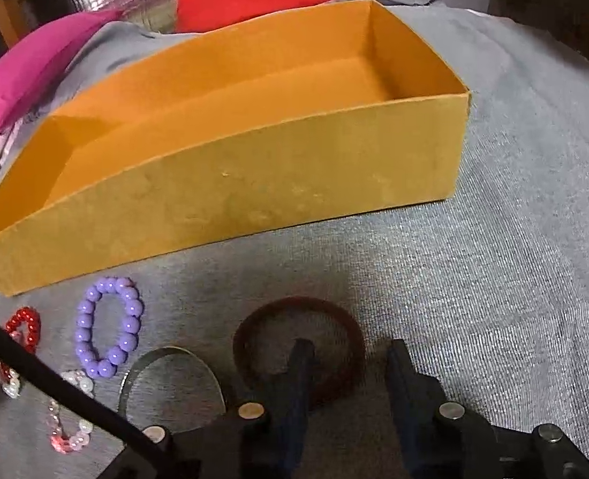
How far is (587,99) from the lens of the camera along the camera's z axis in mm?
191

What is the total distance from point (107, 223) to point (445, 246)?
0.557 ft

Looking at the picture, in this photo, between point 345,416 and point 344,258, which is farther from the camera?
point 344,258

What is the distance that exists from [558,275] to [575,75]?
0.279m

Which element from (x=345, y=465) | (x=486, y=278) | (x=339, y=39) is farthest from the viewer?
(x=339, y=39)

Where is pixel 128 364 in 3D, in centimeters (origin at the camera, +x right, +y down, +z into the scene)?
(-8.6, 6.0, 14.2)

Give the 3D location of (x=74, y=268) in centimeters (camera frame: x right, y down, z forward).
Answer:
(-14.8, 1.6, 18.2)

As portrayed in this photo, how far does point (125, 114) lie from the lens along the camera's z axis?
0.999 feet

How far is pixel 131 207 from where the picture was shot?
14.6cm

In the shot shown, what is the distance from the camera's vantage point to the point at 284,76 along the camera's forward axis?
0.279m

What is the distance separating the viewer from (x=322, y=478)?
95mm

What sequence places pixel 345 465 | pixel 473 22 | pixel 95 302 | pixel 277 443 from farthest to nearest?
pixel 473 22 → pixel 95 302 → pixel 345 465 → pixel 277 443

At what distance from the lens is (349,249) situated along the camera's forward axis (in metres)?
0.152

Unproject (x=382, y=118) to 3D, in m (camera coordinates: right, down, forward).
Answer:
(0.032, -0.047, 0.116)

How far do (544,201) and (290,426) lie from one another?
0.168 metres

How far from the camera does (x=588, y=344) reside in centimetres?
9.3

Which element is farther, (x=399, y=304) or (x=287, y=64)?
(x=287, y=64)

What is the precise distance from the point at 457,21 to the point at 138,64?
14.35 inches

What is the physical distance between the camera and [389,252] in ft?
0.480

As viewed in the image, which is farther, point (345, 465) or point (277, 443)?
point (345, 465)

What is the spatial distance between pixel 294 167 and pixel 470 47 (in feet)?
0.883

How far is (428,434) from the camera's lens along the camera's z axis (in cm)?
6.4

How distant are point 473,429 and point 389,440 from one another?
4.9cm
